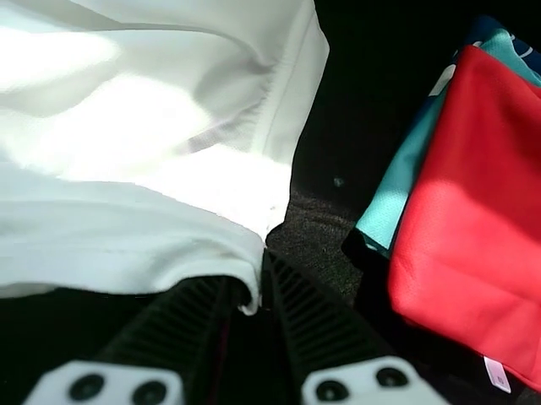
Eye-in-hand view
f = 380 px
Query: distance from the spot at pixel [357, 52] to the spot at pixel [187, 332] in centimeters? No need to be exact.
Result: 21 cm
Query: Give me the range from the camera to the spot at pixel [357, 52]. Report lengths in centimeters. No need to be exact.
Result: 25 cm
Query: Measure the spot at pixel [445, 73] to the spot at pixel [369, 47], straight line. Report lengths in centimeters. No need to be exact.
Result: 5 cm
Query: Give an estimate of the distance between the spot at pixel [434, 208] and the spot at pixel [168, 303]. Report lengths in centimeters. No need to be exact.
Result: 15 cm
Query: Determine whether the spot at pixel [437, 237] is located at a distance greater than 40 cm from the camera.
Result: no
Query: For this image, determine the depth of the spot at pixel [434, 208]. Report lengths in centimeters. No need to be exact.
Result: 20 cm
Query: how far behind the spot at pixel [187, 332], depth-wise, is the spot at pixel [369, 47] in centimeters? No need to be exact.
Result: 16 cm
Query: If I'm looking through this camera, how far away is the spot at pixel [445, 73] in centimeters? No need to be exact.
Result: 24 cm
